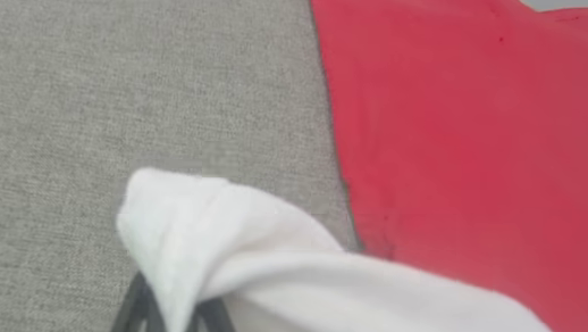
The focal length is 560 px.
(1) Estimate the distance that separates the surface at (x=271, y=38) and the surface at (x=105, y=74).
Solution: Around 8.8 centimeters, point to point.
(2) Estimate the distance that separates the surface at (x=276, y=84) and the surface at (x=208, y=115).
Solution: Around 4.0 centimeters, point to point.
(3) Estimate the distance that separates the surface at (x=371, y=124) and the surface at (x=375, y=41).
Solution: Around 6.9 centimeters, point to point.
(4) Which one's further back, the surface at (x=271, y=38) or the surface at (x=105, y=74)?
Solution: The surface at (x=271, y=38) is farther.
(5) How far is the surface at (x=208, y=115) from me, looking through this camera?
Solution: Roughly 21.8 centimeters.
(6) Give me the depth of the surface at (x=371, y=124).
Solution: Its depth is about 23.9 centimeters.
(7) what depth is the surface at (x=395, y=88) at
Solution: About 26.5 centimeters.
